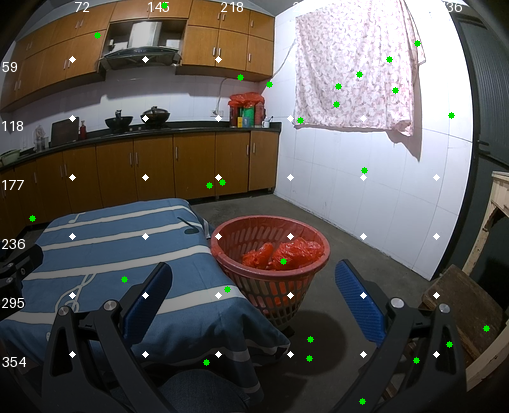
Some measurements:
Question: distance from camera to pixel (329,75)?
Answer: About 1.29m.

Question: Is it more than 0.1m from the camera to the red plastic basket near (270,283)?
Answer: Yes.

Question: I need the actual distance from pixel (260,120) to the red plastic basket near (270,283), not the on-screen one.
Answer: About 2.18m.

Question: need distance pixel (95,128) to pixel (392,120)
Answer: About 2.71m.

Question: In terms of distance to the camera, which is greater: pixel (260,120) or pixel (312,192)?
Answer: Pixel (260,120).

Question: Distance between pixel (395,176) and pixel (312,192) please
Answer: About 0.85m.

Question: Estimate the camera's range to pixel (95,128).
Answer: About 1.50m.

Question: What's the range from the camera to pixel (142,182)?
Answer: About 1.56m.

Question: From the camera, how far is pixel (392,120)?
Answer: About 0.91m.

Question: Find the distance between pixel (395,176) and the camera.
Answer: About 1.04m.

